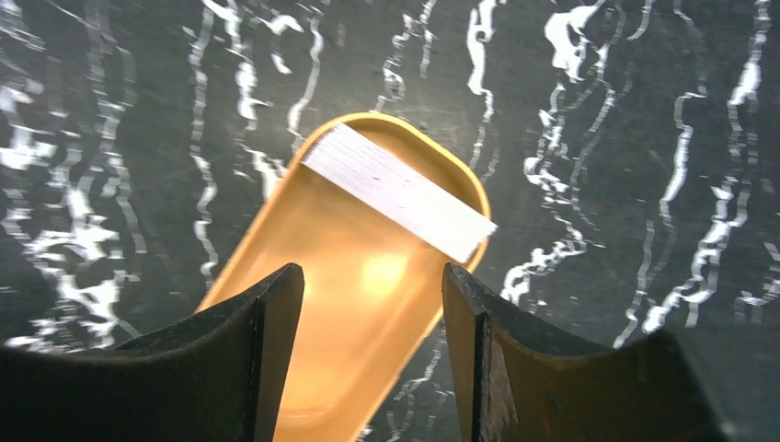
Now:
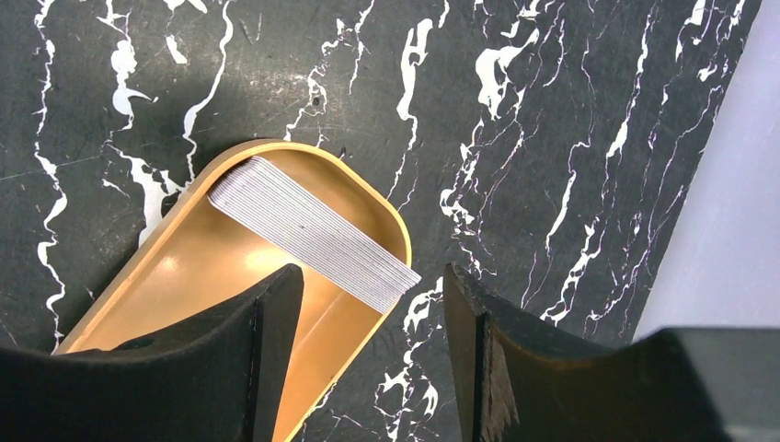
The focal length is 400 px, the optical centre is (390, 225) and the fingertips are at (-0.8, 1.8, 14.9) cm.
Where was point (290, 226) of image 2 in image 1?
[365, 178]
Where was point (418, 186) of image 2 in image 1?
[499, 156]
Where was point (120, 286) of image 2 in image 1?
[237, 253]
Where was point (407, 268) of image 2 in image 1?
[486, 219]
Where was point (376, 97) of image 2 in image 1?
[448, 77]
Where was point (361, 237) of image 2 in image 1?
[433, 188]
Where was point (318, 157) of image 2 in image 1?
[392, 126]
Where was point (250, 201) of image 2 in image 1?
[331, 157]
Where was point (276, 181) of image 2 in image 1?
[351, 140]
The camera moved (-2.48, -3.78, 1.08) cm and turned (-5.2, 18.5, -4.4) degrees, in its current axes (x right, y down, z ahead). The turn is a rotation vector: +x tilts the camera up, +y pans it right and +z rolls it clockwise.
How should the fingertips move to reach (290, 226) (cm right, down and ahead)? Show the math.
In image 1: (365, 178)
Lens distortion: small
With the camera's turn undone = (365, 178) rotated by (5.2, -18.5, 4.4) degrees = (232, 128)
Disparity in y = 128 - 226 = -98 px
Pixels from centre = 128 - 225 = -97 px
Depth = (focal length * move down - pixels from centre * move ahead) / disparity = (400 * (-3.78) - (-97) * 1.08) / (-98) = (-1512 - (-104.76)) / (-98) = -1407.24 / (-98) = 14.4 cm
Right of the camera = (x - centre x) * depth / focal length = (290 - 390) * 14.4 / 400 = -3.6 cm
Down from the camera = (y - centre y) * depth / focal length = (226 - 225) * 14.4 / 400 = 0.0 cm
From the fingertips = (right, down, depth) - fingertips = (-3.6, 0.0, 14.4) - (-0.8, 1.8, 14.9) = (-2.8, -1.8, -0.5) cm
Between the fingers? maybe
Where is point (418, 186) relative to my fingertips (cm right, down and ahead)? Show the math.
In image 1: (499, 156)
Lens distortion: small
With the camera's turn undone = (499, 156) rotated by (5.2, -18.5, 4.4) degrees = (374, 124)
Disparity in y = 124 - 186 = -62 px
Pixels from centre = 124 - 225 = -101 px
Depth = (focal length * move down - pixels from centre * move ahead) / disparity = (400 * (-3.78) - (-101) * 1.08) / (-62) = (-1512 - (-109.08)) / (-62) = -1402.92 / (-62) = 22.6 cm
Right of the camera = (x - centre x) * depth / focal length = (418 - 390) * 22.6 / 400 = 1.6 cm
Down from the camera = (y - centre y) * depth / focal length = (186 - 225) * 22.6 / 400 = -2.2 cm
From the fingertips = (right, down, depth) - fingertips = (1.6, -2.2, 22.6) - (-0.8, 1.8, 14.9) = (2.4, -4.0, 7.7) cm
Between the fingers? no
